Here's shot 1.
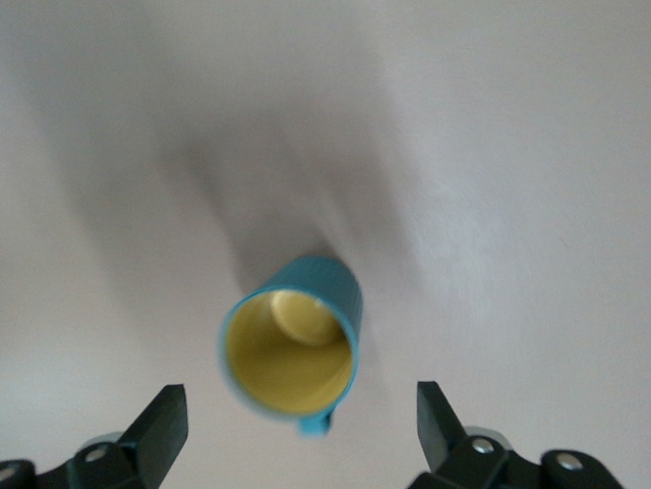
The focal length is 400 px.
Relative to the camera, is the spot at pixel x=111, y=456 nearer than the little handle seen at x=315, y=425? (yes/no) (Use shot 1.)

Yes

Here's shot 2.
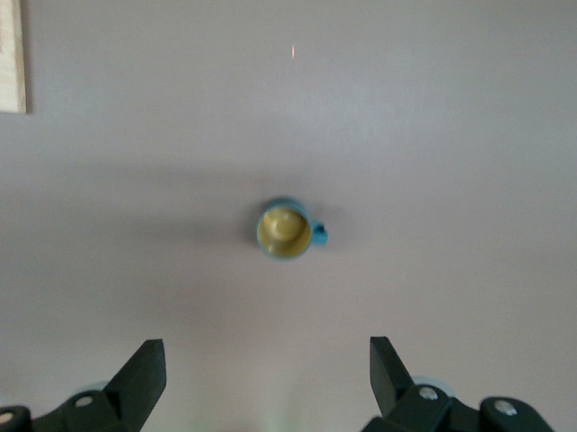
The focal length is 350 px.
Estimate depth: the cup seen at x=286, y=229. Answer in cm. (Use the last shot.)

58.5

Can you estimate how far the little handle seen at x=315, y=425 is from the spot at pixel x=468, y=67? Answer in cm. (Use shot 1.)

25.1

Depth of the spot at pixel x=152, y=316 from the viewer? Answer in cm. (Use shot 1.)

33.1

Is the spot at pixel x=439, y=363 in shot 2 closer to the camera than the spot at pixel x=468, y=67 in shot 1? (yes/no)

No

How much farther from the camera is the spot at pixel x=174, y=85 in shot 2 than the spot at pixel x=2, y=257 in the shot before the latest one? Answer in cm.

20.4

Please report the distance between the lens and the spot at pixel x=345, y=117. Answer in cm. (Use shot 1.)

28.0

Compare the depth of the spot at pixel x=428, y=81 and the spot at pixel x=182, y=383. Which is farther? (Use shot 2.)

spot at pixel x=182, y=383

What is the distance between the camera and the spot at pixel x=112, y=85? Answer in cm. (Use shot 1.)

30.1

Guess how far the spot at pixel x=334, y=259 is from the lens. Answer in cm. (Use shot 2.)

60.6

